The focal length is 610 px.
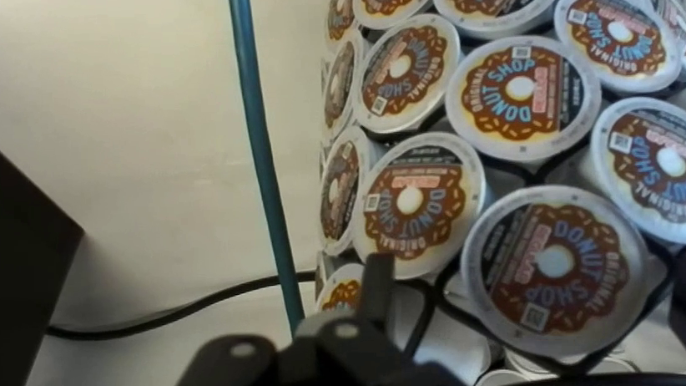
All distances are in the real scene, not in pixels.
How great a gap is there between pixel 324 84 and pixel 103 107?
0.699 ft

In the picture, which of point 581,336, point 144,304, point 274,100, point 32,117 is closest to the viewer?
point 581,336

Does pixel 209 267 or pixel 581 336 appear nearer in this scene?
pixel 581 336

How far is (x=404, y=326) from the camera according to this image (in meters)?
0.184

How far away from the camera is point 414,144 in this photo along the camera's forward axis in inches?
8.11

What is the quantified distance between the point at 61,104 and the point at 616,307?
0.413m

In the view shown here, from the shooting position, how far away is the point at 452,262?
7.07 inches

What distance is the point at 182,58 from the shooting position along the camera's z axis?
41.6 centimetres

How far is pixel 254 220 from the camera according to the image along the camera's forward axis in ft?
1.791

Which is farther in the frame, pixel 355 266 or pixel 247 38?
pixel 247 38

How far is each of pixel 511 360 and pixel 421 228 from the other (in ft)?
0.157

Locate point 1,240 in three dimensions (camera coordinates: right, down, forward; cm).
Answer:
(-24.9, 3.6, 48.5)

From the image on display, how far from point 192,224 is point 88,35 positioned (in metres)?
0.195

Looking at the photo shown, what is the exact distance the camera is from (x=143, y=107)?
1.486 ft

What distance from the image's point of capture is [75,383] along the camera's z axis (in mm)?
662

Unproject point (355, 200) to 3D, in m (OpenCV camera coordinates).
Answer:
(0.005, 0.003, 0.214)

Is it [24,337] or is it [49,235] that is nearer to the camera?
[24,337]

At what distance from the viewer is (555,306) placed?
155 millimetres

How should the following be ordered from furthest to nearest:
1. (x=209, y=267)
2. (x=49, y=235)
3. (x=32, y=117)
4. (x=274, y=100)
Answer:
1. (x=209, y=267)
2. (x=49, y=235)
3. (x=32, y=117)
4. (x=274, y=100)

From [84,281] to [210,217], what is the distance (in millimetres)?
173

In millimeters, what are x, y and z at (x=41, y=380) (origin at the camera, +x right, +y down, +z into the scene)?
(-311, 196, 677)

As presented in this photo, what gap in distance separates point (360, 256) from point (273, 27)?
231 millimetres

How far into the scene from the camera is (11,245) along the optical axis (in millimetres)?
493
